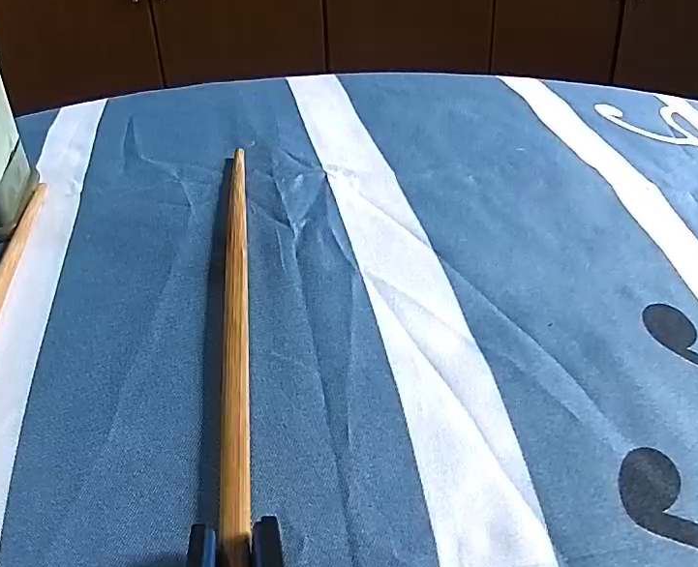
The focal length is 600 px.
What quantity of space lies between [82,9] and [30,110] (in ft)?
0.937

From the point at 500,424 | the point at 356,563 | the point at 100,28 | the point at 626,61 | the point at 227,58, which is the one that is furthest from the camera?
the point at 626,61

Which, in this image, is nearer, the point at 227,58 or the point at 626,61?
the point at 227,58

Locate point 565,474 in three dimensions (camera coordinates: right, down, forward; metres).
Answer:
(0.057, 0.046, 0.140)

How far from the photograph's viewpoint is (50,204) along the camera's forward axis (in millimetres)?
230

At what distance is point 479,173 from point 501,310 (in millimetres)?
89

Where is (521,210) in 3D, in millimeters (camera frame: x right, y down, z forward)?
(70, -31, 235)

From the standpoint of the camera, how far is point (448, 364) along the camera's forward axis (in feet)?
0.550

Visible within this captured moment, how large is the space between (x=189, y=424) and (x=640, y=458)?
12.3 centimetres

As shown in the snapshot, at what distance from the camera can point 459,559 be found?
12.2 cm

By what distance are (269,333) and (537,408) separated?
3.14 inches

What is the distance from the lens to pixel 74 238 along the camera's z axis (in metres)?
0.210

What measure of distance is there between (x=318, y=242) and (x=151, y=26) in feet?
3.987

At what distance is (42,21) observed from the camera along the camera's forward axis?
111.7cm

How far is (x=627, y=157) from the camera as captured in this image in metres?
0.289

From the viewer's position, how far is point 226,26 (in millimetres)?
1247

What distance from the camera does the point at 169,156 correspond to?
0.849 ft

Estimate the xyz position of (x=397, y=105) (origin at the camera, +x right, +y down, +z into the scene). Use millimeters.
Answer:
(28, -94, 308)

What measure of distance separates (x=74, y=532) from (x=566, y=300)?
0.165 meters

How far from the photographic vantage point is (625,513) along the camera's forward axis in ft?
0.433

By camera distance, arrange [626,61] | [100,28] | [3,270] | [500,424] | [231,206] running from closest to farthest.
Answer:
[500,424]
[3,270]
[231,206]
[100,28]
[626,61]

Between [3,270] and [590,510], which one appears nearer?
[590,510]

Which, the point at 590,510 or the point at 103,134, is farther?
the point at 103,134
